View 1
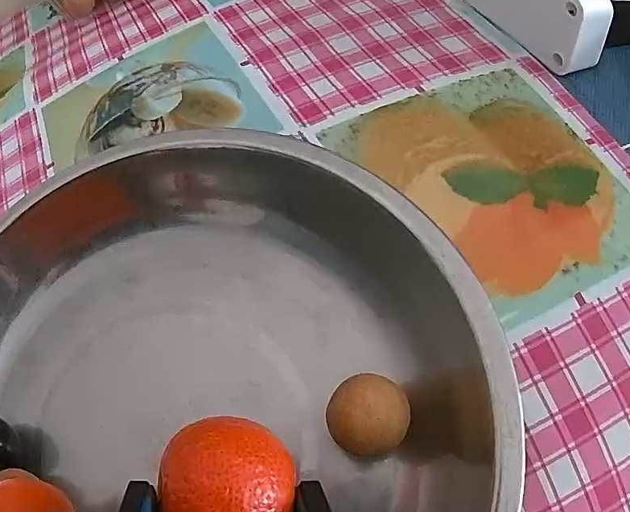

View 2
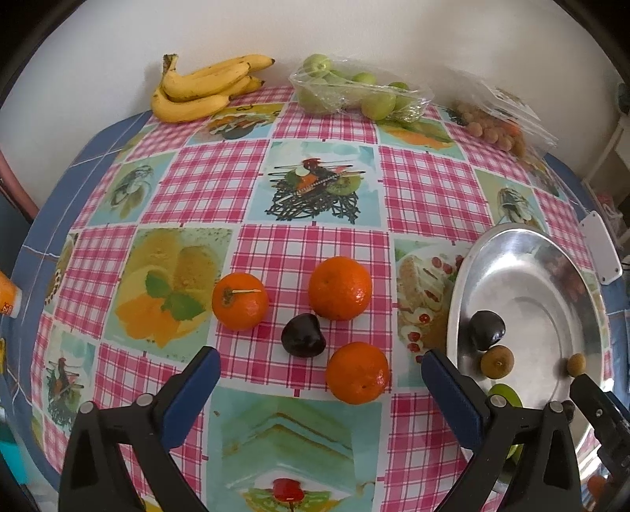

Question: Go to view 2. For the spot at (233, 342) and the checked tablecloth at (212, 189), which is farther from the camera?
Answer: checked tablecloth at (212, 189)

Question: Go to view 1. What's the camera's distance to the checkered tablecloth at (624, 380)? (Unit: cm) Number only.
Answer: 14.9

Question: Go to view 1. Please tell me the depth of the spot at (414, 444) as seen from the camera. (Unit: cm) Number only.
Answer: 14.6

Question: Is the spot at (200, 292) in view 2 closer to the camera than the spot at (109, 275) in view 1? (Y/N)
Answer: Y

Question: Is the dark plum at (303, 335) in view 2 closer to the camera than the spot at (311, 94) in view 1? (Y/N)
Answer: Y

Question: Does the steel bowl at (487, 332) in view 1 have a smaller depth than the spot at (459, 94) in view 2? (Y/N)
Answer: Y

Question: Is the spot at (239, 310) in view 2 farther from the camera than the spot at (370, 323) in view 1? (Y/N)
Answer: N

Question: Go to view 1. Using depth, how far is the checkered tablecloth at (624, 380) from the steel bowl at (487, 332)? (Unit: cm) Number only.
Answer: 6.9

